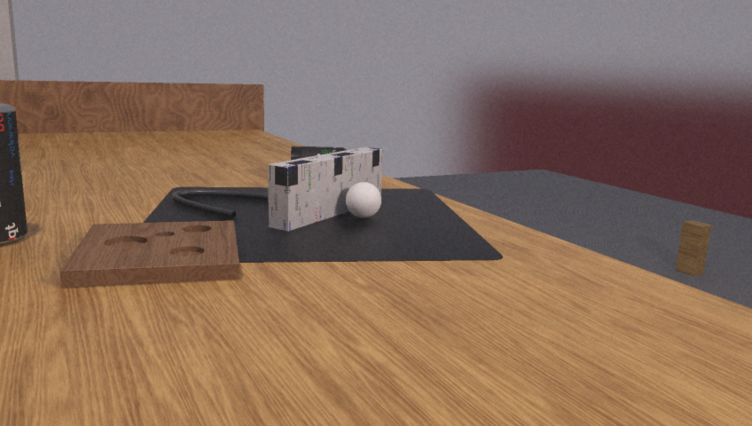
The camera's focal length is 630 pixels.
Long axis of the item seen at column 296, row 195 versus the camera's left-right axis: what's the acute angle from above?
about 59 deg
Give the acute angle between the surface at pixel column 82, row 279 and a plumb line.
about 0 deg
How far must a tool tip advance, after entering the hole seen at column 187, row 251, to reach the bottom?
about 4 mm
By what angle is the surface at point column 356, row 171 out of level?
about 90 deg
